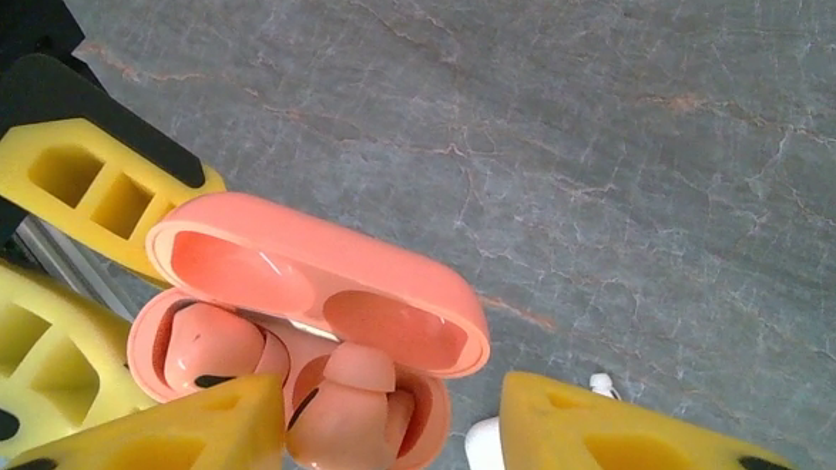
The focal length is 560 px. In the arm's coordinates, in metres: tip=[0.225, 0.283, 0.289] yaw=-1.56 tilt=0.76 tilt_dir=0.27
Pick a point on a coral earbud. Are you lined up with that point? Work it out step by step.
Coral earbud: at (348, 427)
Spot straight below the gripper: (392, 398)
Offset right in the image ≈ -0.006 m
Offset up in the image ≈ -0.004 m
Image right, in the arm's axes = (cos(yaw), sin(yaw)) = (cos(-1.56), sin(-1.56)) = (0.011, -1.000)
Image up, in the arm's axes = (-sin(yaw), cos(yaw)) = (1.000, 0.011)
Move = offset right × image right + offset up × image up = -0.006 × (0.011, -1.000) + (-0.004) × (1.000, 0.011) = (-0.004, 0.006) m
New position = tip + move = (0.225, 0.283) + (-0.004, 0.006) = (0.221, 0.289) m
Distance to move = √((-0.004)² + 0.006²) = 0.007 m
Lined up (within 0.02 m)? 0.007 < 0.02, so yes
